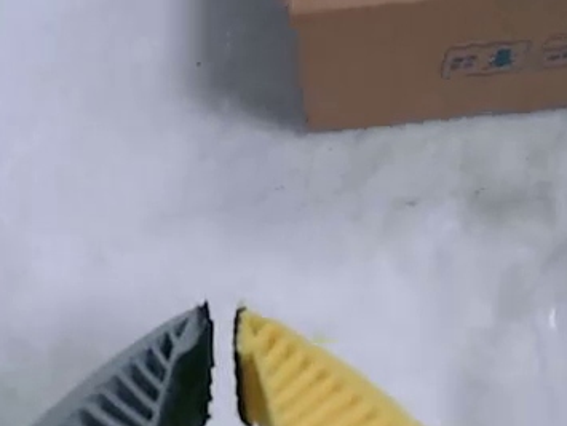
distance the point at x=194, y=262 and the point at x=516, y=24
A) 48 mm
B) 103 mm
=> B) 103 mm
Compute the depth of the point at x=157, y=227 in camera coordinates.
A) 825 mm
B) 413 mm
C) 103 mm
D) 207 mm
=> D) 207 mm
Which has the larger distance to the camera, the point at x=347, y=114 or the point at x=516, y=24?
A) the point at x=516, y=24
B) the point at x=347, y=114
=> B) the point at x=347, y=114
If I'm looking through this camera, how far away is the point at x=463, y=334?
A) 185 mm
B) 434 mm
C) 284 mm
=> A) 185 mm
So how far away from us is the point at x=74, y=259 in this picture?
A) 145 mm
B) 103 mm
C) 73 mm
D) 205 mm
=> D) 205 mm
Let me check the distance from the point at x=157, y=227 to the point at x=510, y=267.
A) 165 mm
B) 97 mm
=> B) 97 mm
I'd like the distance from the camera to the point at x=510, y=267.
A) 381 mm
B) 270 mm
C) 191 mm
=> C) 191 mm
